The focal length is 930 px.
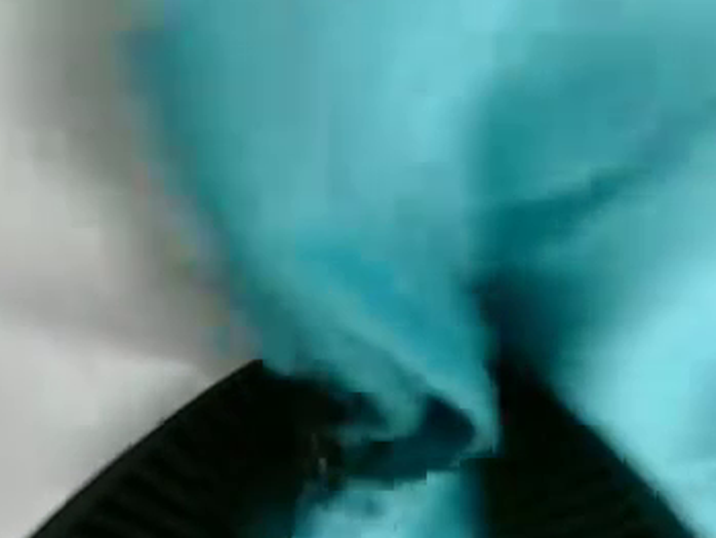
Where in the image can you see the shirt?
[661,146]

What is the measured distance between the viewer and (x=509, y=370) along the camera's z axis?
12.2 centimetres

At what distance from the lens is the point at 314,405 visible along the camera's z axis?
12.2 centimetres

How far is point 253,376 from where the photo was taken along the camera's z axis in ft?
0.396

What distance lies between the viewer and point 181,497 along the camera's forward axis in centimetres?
9.9

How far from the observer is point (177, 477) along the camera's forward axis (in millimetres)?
102

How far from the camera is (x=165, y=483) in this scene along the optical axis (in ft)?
0.329
